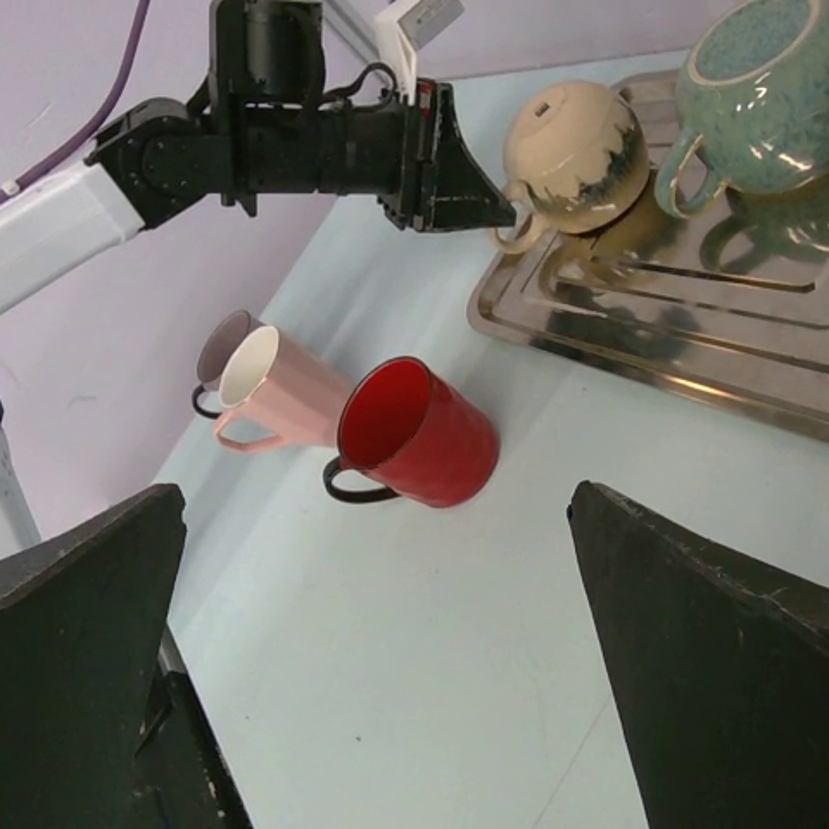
Input: Suppose the red mug at column 434, row 456 is moved to where the tan mug at column 575, row 151 now sits. Which way does it go in the image, left or right?
Output: right
Input: Suppose a pointer is wrongly resting on the tan mug at column 575, row 151 instead of the red mug at column 434, row 456. To fix it, should it slide right or left in the picture?
Output: left
Input: Trimming the picture strip by strip from its top, does the tan mug at column 575, row 151 survive longer than the red mug at column 434, row 456?
Output: no
